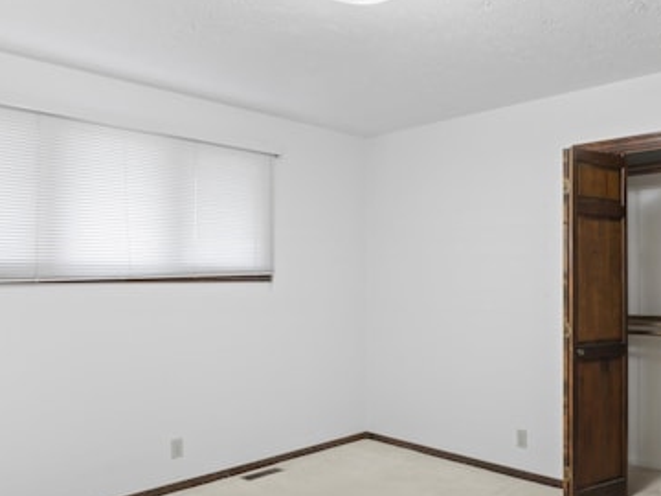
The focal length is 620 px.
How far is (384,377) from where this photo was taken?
5.06 meters

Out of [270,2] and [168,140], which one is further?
[168,140]

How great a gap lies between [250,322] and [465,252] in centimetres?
163

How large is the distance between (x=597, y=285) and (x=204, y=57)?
255 cm

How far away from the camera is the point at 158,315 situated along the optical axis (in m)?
4.04

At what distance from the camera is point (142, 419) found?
3935 mm

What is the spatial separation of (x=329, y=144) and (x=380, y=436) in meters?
2.43

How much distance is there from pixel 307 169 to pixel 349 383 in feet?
5.78

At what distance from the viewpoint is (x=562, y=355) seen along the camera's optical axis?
3.68 metres

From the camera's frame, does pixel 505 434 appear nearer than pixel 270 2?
No

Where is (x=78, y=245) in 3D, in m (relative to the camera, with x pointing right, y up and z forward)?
(-1.40, 0.01, 3.75)

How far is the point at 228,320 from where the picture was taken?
4359 millimetres

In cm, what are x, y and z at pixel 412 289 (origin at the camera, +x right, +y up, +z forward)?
(66, -33, 487)

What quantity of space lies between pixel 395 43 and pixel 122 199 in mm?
1904

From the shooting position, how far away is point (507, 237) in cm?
419

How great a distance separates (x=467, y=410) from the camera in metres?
4.39

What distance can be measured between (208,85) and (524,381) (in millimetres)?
2799

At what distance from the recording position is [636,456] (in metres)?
4.13

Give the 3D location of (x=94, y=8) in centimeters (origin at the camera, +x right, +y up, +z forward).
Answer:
(-100, 103, 290)

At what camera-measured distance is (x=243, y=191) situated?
449 centimetres

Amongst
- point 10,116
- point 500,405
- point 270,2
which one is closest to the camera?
point 270,2

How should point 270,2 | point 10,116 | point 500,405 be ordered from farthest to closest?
point 500,405, point 10,116, point 270,2
